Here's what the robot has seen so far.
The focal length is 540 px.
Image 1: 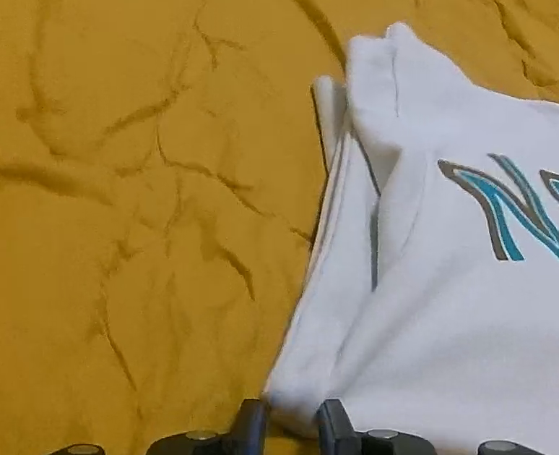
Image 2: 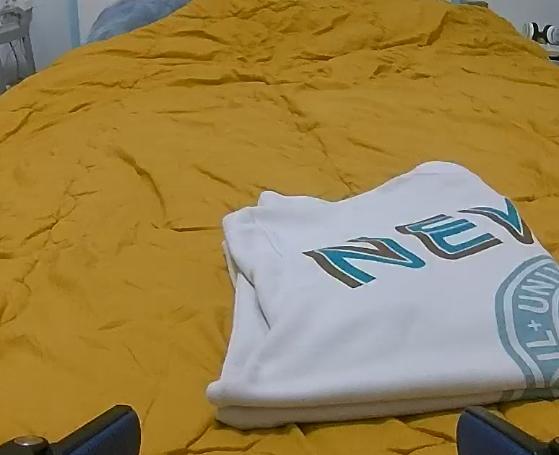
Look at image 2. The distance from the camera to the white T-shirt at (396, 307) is 0.326 metres.
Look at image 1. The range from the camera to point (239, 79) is 0.325 metres.
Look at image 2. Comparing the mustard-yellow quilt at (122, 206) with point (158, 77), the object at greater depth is point (158, 77).
